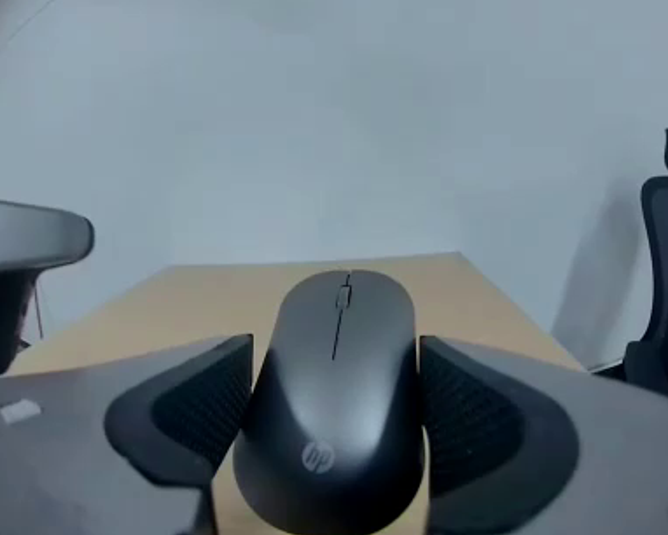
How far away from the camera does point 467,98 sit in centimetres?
58.1

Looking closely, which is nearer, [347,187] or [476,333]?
[476,333]

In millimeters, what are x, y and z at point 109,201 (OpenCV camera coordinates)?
(-852, -209, 809)

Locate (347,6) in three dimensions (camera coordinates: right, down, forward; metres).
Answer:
(0.033, -0.717, 0.514)

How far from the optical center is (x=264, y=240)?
0.793 metres

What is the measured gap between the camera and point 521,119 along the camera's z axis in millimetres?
581

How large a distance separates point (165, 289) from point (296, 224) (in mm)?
416

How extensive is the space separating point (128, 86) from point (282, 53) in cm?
57.7

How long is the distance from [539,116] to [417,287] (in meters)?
0.629

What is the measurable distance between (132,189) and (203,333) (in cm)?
66.7

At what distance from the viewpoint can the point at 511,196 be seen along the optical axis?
667 mm

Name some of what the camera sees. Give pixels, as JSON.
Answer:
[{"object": "computer mouse", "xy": [327, 399]}]

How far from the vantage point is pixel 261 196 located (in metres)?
0.744

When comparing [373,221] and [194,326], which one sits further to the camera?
[373,221]

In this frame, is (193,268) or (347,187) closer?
(347,187)

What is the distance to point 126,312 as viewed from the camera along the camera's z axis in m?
0.566

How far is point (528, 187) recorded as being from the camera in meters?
0.651

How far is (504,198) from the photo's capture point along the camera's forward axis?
0.671m
